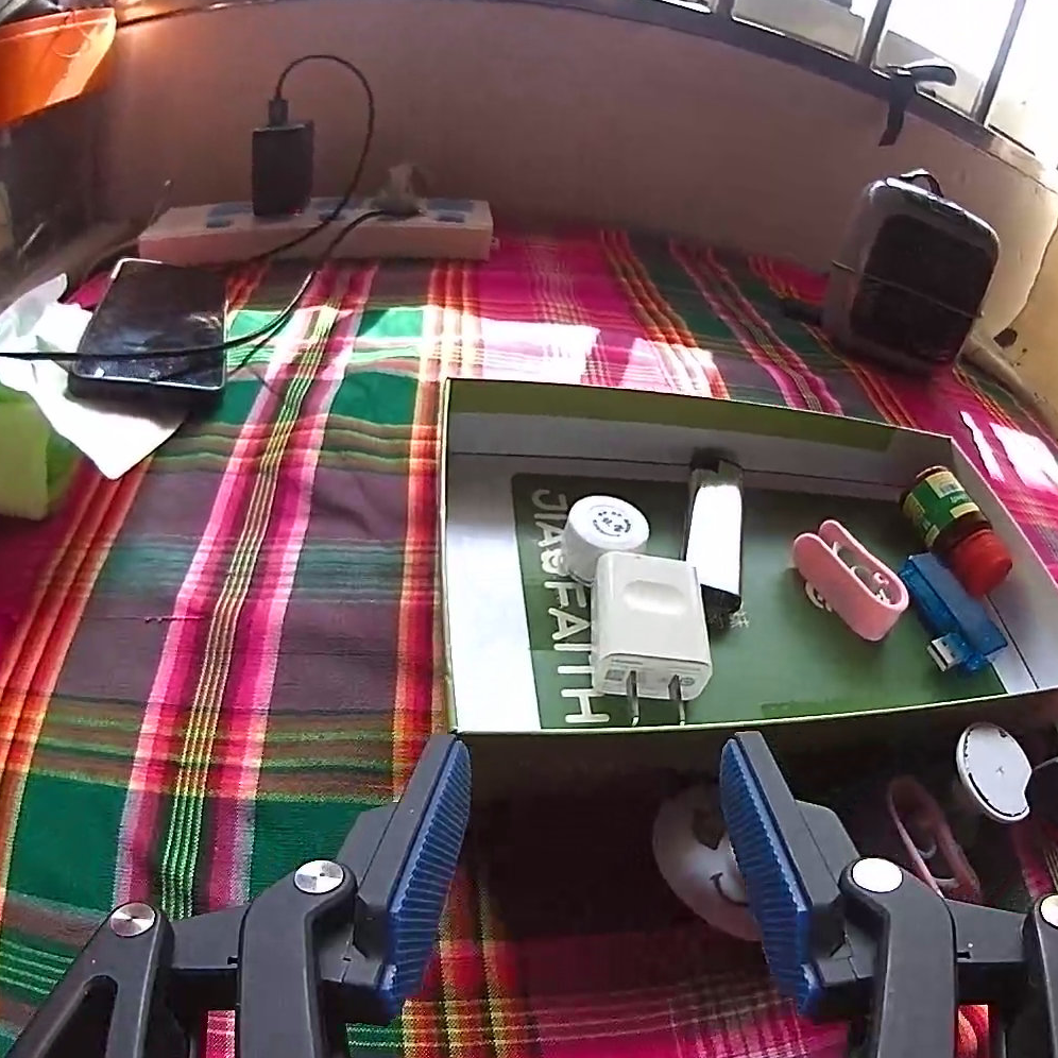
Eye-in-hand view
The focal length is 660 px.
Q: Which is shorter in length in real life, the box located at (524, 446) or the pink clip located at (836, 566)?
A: the pink clip
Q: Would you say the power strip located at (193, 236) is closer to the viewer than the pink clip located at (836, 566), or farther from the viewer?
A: farther
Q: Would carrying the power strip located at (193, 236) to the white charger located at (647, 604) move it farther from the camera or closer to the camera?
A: closer
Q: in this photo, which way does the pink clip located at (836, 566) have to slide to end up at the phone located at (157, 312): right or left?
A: left
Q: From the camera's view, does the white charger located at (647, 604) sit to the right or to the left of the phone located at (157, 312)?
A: right
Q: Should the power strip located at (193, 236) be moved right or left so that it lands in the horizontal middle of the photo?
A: right
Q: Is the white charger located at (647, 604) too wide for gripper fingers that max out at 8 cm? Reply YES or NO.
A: NO
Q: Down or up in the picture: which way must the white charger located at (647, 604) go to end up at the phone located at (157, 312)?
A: up
